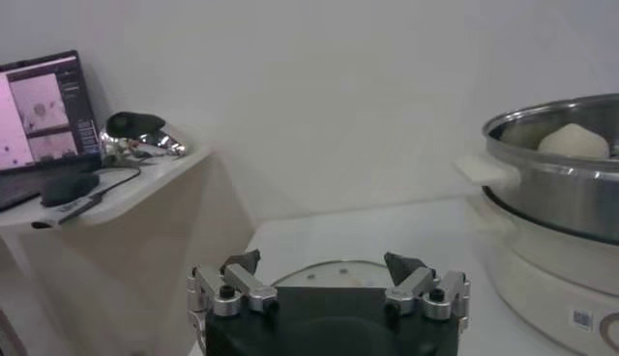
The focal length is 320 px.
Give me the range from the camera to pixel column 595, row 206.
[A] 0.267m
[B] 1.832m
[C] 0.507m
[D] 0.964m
A
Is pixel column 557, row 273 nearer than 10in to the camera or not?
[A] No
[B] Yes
A
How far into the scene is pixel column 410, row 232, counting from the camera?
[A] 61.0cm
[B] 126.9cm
A
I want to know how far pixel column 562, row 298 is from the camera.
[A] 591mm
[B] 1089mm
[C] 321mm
C
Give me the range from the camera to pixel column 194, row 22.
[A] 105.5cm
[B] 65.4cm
B
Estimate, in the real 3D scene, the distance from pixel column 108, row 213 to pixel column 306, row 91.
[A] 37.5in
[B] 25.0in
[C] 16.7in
C
